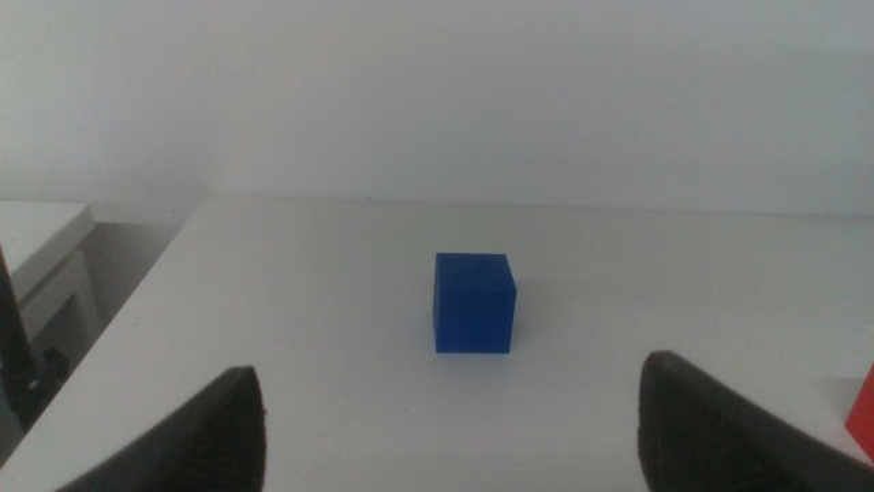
[INFO] the blue cube forward offset from the gripper tips along the approach axis (inches): 10
